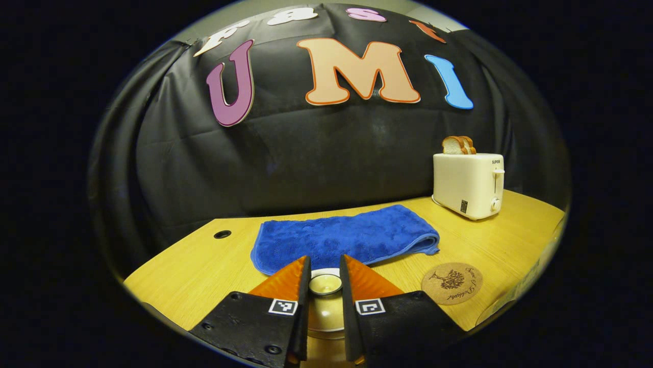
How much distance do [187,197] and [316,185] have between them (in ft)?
1.598

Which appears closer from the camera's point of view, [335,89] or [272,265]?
[272,265]

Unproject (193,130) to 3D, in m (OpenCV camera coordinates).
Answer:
(-0.472, -0.233, 0.401)

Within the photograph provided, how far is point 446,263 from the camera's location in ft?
0.539

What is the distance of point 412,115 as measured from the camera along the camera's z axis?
390 millimetres

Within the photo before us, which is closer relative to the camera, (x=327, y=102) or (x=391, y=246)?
(x=391, y=246)

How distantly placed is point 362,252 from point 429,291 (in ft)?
0.392

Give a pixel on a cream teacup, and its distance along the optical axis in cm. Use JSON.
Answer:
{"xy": [326, 285], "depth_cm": 10.4}

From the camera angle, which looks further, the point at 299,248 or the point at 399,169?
the point at 399,169

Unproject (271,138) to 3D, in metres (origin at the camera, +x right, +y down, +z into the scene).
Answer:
(-0.151, -0.155, 0.420)

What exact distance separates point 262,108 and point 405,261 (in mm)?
522

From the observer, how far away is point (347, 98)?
1.225 ft

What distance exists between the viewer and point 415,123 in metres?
0.397

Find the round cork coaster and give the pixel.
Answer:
(452, 283)

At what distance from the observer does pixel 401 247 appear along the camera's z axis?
0.214 m

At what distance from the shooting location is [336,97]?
374 mm

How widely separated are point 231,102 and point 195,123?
0.185 metres

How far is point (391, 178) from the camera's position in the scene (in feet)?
1.482

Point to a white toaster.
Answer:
[468, 184]

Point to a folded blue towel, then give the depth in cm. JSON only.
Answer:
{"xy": [347, 240], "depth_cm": 25.0}

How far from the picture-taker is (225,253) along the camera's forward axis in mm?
268
